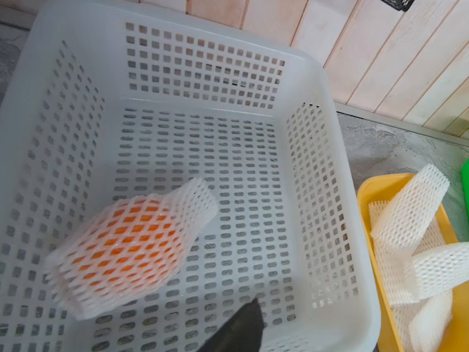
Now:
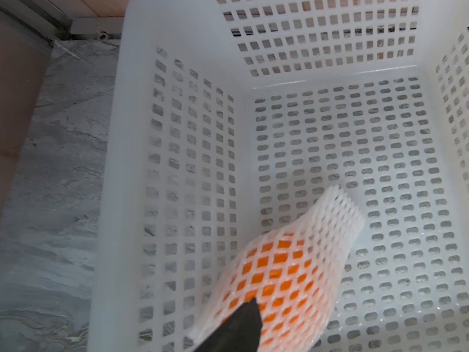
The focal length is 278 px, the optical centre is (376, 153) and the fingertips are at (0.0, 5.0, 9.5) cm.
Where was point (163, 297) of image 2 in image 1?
[20, 236]
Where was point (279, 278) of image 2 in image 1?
[140, 232]
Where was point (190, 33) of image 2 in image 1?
[91, 39]
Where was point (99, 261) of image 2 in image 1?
out of view
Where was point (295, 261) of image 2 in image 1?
[158, 222]
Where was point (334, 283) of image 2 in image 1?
[184, 251]
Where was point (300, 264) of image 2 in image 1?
[160, 225]
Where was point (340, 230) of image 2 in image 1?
[199, 209]
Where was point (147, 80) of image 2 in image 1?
[49, 60]
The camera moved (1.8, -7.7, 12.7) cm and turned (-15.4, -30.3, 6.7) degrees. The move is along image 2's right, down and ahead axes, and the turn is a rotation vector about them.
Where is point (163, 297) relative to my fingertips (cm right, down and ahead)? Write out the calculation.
In image 1: (20, 236)
Lens distortion: small
With the camera's turn undone = (20, 236) rotated by (15.4, 30.3, -6.7) degrees = (275, 163)
Disparity in y = 163 - 297 = -134 px
Pixels from centre = 163 - 153 = 10 px
Depth = (focal length × move down - pixels from centre × move ahead) / disparity = (278 × (-7.7) - 10 × 12.7) / (-134) = (-2140.6 - 127) / (-134) = -2267.6 / (-134) = 16.9 cm
Right of the camera ≈ -13.0 cm
Down from the camera ≈ 8.2 cm
Offset = (right, down, depth) - fingertips = (-13.0, 8.2, 16.9) - (0.0, 5.0, 9.5) = (-13.0, 3.2, 7.4) cm
Between the fingers? no
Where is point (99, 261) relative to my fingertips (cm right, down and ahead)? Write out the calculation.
In image 1: out of view, so can't triangulate
Depth by eye ≈ 14.4 cm
Right of the camera ≈ -14.4 cm
Down from the camera ≈ 5.3 cm
Offset = (right, down, depth) - fingertips = (-14.4, 5.3, 14.4) - (0.0, 5.0, 9.5) = (-14.4, 0.3, 4.9) cm
Between the fingers? no
